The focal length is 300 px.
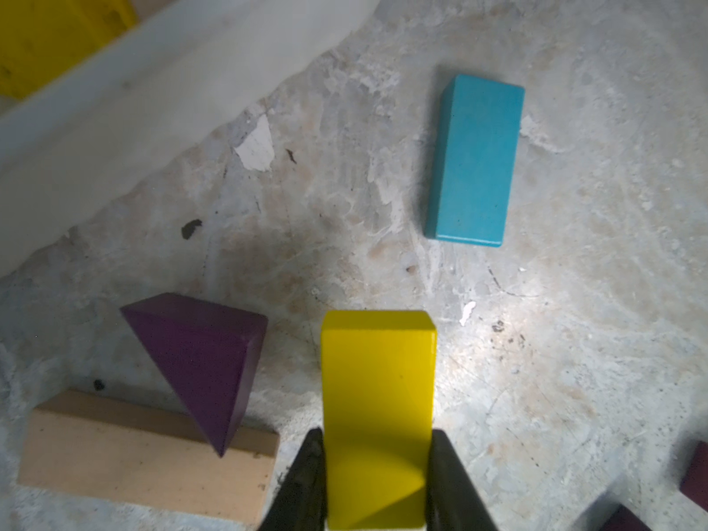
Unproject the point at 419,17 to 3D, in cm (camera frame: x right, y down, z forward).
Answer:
(2.7, -9.6, 12.3)

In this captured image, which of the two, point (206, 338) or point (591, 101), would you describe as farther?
point (591, 101)

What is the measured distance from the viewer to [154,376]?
13.1 cm

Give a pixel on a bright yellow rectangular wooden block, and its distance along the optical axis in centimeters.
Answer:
[378, 367], 7.3 centimeters

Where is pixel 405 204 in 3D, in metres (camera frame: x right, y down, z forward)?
(0.023, -0.025, 0.130)

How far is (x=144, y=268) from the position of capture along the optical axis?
0.13 m

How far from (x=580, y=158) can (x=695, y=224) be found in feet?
0.23

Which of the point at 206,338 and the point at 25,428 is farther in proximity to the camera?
the point at 25,428

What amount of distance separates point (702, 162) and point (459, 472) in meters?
0.18

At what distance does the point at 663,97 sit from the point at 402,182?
130 mm

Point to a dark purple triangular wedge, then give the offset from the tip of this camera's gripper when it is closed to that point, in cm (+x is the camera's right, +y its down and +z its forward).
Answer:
(201, 359), offset (-5.6, -2.3, 0.7)

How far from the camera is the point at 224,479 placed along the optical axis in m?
0.12

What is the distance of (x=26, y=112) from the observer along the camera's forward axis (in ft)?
0.19

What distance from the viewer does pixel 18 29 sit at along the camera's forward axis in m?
0.08

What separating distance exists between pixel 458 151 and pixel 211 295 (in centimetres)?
11.4

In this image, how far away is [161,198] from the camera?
0.12 m

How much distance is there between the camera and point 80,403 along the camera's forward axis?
0.393 ft

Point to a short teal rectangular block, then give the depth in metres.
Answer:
(474,161), 0.115 metres

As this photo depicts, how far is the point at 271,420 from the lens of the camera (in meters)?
0.13

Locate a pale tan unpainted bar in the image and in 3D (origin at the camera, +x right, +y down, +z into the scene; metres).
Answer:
(136,460), at (-0.083, 0.070, 0.119)
